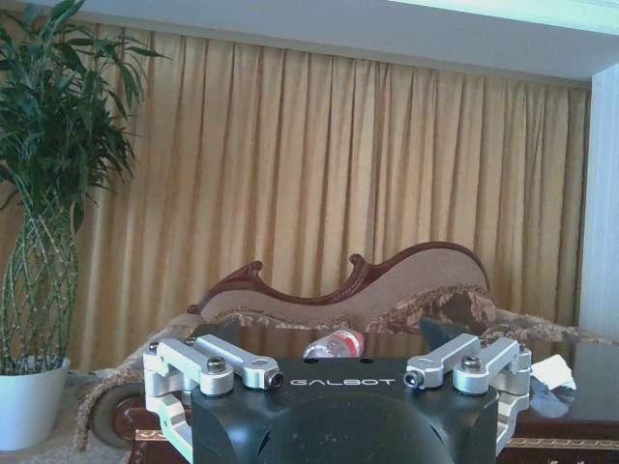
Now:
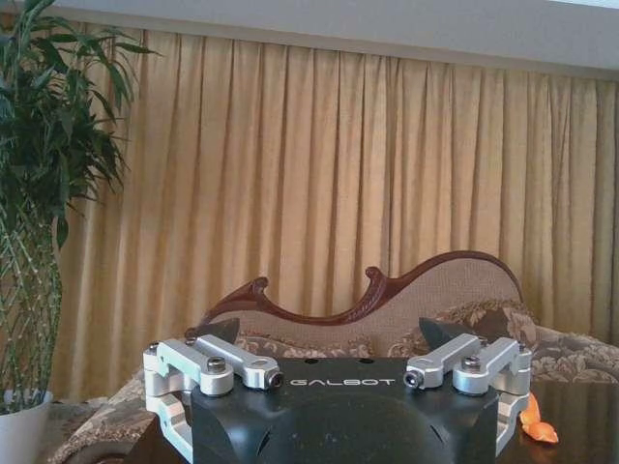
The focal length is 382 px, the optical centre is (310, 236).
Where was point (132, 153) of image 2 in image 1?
[139, 146]
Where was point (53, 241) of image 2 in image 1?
[71, 225]
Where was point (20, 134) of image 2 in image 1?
[46, 130]
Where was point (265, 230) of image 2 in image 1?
[260, 219]
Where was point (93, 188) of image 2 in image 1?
[106, 177]
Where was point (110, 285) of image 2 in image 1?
[118, 267]
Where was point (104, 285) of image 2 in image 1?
[113, 267]
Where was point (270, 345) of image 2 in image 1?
[263, 320]
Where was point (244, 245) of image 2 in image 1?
[241, 232]
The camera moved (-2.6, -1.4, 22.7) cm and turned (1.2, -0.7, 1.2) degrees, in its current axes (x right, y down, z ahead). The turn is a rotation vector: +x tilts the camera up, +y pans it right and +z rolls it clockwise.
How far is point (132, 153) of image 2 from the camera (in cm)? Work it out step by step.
Match in image 1: (139, 146)
Lens distortion: small
With the camera's turn undone = (139, 146) rotated by (-1.2, 0.7, -1.2) degrees = (144, 158)
Disparity in x = 144 - 132 = 12 px
Pixels from centre = 144 - 310 = -166 px
Depth = (focal length · move right - pixels from centre · move ahead) / disparity = (382 · (-2.6) - (-166) · 22.7) / 12 = (-993.2 - (-3768.2)) / 12 = 2775 / 12 = 231.2 cm
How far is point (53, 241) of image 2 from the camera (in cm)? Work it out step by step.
Match in image 1: (71, 225)
Lens distortion: small
With the camera's turn undone = (71, 225) rotated by (-1.2, 0.7, -1.2) degrees = (77, 238)
Disparity in x = 77 - 53 = 24 px
Pixels from centre = 77 - 310 = -233 px
Depth = (focal length · move right - pixels from centre · move ahead) / disparity = (382 · (-2.6) - (-233) · 22.7) / 24 = (-993.2 - (-5289.1)) / 24 = 4295.9 / 24 = 179.0 cm
